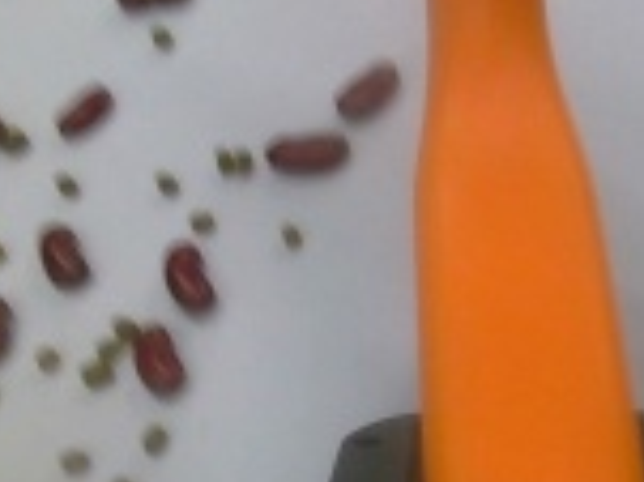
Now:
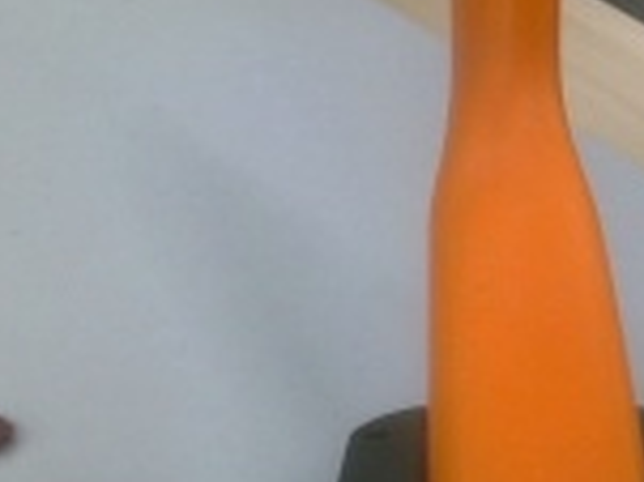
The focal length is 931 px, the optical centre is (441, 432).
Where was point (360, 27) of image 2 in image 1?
out of view
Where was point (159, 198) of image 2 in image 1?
out of view
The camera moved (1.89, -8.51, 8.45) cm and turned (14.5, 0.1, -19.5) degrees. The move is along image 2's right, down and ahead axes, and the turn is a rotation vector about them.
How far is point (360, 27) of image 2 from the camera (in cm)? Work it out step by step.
Same point in image 1: out of view, so can't triangulate
Depth: about 27.1 cm
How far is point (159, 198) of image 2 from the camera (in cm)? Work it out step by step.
Same point in image 1: out of view, so can't triangulate
Depth: about 21.4 cm
